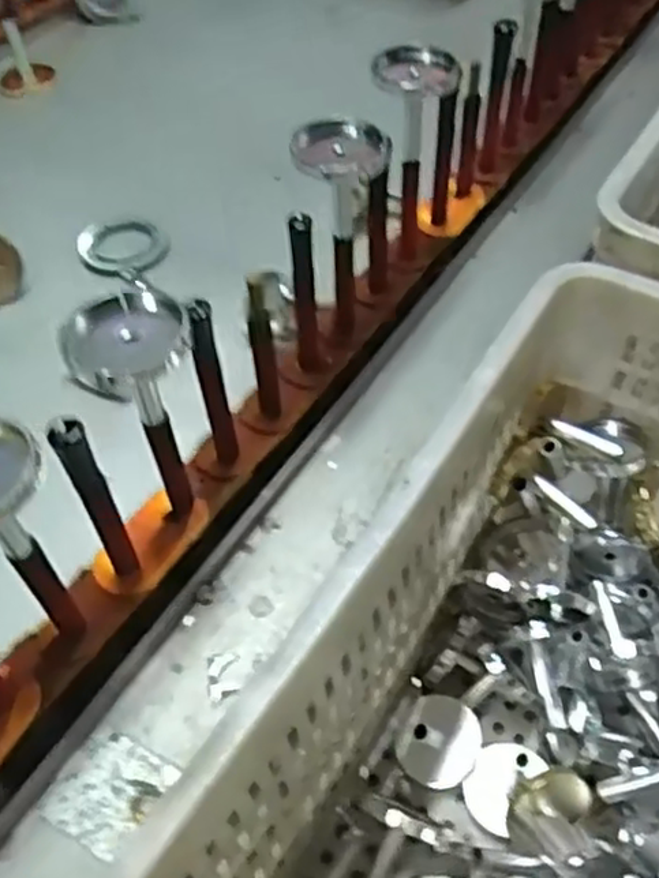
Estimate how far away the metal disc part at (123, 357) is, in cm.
48.9
